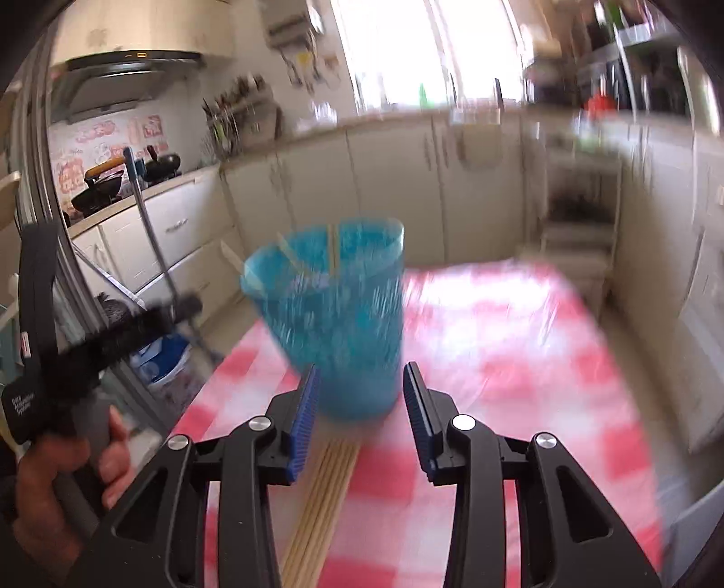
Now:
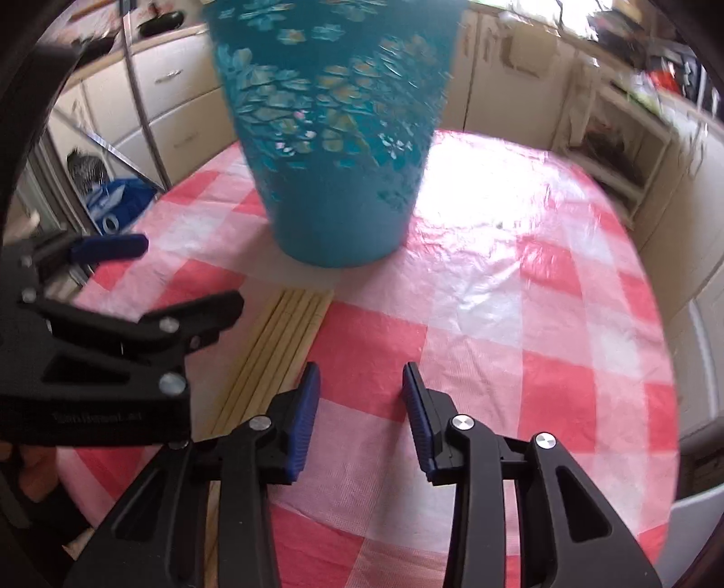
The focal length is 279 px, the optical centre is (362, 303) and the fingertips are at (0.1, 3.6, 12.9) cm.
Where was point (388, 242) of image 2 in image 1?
[389, 390]
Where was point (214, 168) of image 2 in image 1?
[253, 346]
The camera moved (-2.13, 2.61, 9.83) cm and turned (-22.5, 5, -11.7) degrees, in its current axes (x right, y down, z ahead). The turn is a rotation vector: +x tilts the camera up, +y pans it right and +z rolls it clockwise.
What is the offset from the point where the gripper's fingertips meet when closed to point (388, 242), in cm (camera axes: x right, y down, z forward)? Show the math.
Same point in image 1: (389, 390)
Lens distortion: too large to triangulate
Depth ≈ 16.0 cm
Right of the camera = (x - centre x) * depth / focal length = (388 - 362) * 16.0 / 279 = 1.5 cm
Down from the camera = (y - centre y) * depth / focal length = (242 - 303) * 16.0 / 279 = -3.5 cm
From the fingertips = (right, down, depth) - fingertips = (1.5, -3.5, 16.0) - (0.1, 3.6, 12.9) = (1.4, -7.1, 3.1) cm
Between the fingers? no
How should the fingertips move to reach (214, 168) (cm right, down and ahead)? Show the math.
Same point in image 1: (253, 346)
Lens distortion: too large to triangulate
Depth ≈ 23.9 cm
Right of the camera ≈ -15.6 cm
Down from the camera ≈ -14.2 cm
From the fingertips = (right, down, depth) - fingertips = (-15.6, -14.2, 23.9) - (0.1, 3.6, 12.9) = (-15.7, -17.8, 11.0) cm
Between the fingers? no
